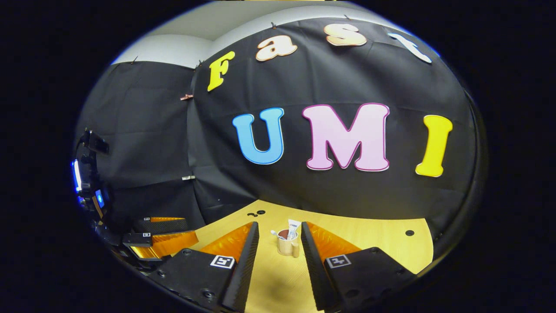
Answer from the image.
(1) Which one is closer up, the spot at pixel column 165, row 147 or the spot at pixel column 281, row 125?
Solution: I'd say the spot at pixel column 281, row 125.
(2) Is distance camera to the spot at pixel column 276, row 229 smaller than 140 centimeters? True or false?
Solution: true
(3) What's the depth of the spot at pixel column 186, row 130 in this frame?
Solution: Looks like 87.4 centimeters.
